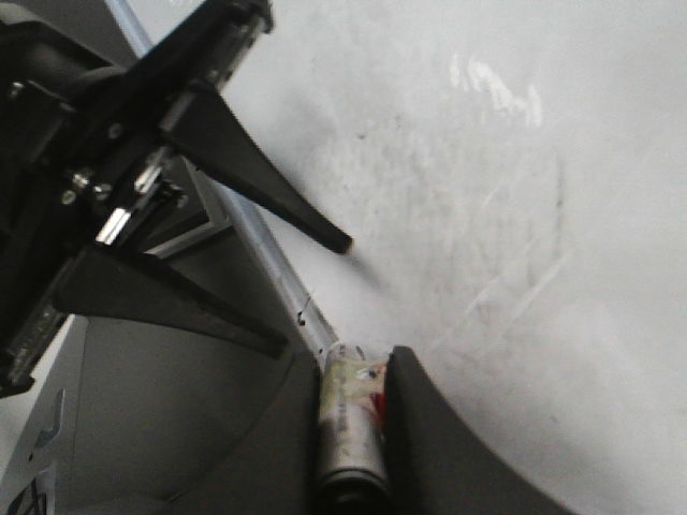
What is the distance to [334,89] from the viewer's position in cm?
28.6

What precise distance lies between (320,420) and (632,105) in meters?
0.164

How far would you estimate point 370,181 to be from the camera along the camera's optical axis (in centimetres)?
26.6

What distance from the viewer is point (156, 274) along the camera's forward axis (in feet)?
0.552

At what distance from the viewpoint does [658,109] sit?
0.592ft

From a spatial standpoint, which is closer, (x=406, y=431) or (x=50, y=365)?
(x=406, y=431)

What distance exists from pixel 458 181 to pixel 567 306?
0.069m

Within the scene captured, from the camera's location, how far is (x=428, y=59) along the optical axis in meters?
0.243

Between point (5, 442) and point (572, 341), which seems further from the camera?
point (5, 442)

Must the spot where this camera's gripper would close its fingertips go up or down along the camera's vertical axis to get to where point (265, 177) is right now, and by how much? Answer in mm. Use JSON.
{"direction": "up", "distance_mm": 55}

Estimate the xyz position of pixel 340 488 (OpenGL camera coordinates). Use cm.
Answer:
(-0.1, -3.5, -7.7)

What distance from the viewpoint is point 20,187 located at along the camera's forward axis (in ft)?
0.533

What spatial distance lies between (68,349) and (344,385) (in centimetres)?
41.2

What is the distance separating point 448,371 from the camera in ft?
0.775

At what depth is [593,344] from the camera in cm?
19.5

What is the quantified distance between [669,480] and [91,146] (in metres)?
0.219

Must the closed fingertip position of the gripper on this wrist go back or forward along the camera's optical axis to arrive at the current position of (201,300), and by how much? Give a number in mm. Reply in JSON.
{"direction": "forward", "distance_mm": 53}

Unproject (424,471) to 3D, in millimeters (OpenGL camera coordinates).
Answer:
(10, -29, -69)

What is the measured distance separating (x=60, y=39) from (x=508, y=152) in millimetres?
170

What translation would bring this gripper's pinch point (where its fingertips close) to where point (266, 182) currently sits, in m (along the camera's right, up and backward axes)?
(-0.027, 0.053, -0.056)

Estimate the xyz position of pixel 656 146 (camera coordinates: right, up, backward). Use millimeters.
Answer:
(105, 34, -181)

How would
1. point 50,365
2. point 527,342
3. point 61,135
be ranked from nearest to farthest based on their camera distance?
point 61,135, point 527,342, point 50,365

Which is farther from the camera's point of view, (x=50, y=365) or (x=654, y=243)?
(x=50, y=365)

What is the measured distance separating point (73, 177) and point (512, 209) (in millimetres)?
161

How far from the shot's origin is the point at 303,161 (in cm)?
30.3

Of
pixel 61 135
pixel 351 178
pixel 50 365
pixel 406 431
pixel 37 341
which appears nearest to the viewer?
pixel 406 431

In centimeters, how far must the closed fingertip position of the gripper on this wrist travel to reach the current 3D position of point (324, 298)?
17.2
